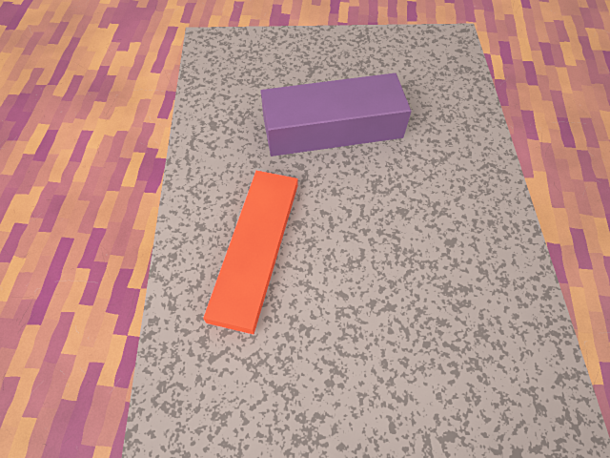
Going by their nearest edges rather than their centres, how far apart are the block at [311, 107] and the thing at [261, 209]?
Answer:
0.8 in
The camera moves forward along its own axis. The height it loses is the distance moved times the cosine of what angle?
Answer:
29°
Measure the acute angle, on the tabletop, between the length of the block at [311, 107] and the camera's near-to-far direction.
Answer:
79°
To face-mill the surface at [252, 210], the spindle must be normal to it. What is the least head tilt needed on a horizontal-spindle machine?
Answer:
90°
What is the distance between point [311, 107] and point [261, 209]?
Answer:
3.0 in
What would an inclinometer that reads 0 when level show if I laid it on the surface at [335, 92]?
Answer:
0°
